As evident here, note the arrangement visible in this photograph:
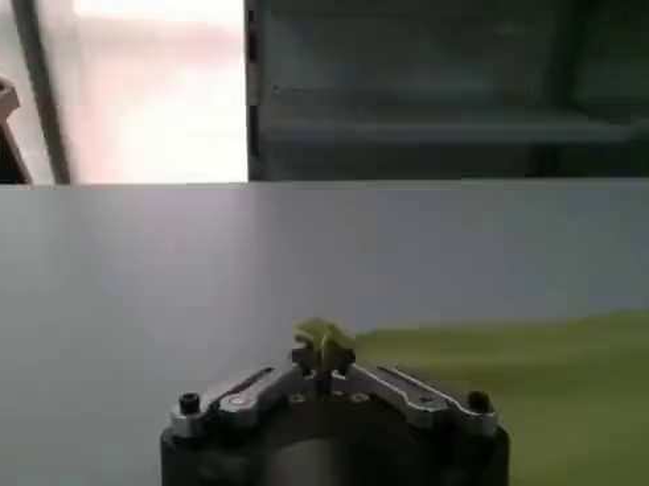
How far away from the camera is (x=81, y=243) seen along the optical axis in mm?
324

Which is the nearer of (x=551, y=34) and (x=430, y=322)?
(x=430, y=322)

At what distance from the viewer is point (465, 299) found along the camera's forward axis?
0.949 feet

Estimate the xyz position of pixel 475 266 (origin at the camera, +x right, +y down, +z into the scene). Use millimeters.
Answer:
(110, 17, 329)

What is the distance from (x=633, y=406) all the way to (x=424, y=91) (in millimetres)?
1275

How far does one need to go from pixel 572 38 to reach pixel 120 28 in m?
1.366

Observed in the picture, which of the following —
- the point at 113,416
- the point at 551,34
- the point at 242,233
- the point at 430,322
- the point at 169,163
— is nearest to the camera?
the point at 113,416

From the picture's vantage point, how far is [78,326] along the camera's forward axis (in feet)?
0.788

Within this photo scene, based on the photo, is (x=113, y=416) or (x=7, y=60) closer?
(x=113, y=416)

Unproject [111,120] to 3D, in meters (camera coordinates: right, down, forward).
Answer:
(-0.742, -0.426, 1.470)

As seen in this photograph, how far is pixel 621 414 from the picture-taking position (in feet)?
0.685

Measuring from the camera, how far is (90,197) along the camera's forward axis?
39.9cm

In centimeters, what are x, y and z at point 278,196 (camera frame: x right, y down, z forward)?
(-4.6, -4.6, 42.8)

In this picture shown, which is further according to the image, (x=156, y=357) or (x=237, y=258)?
(x=237, y=258)

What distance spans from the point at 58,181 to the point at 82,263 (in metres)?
1.486

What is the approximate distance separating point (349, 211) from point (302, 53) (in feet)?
3.258

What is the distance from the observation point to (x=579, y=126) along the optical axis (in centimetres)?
111.2

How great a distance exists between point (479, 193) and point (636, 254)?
14.8cm

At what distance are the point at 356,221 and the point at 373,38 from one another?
1051 mm

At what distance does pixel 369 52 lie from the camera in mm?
1280

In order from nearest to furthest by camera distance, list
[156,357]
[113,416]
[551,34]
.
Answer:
[113,416], [156,357], [551,34]

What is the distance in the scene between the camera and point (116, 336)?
0.236 metres

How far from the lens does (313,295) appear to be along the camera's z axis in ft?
0.929
